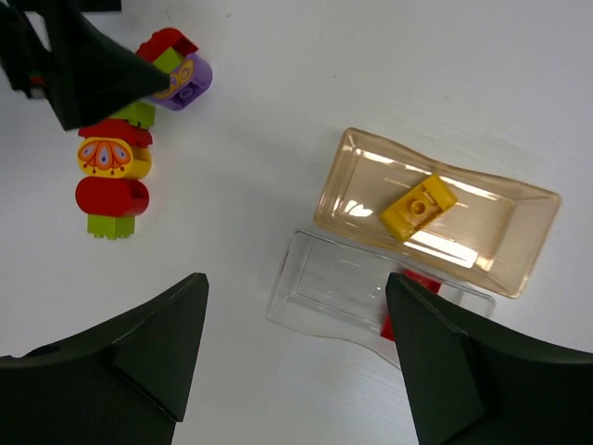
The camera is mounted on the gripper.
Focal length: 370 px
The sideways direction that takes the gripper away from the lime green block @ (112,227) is right.
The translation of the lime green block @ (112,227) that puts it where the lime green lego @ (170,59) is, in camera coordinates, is 65mm right, 156mm up and 23mm back.
